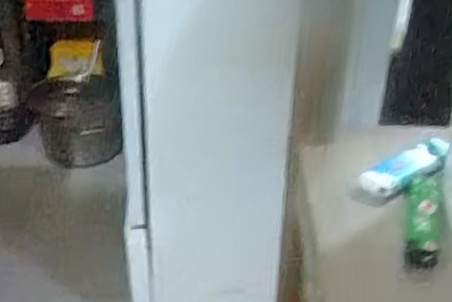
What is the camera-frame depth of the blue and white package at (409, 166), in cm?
44.9
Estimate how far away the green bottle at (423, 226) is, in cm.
40.8
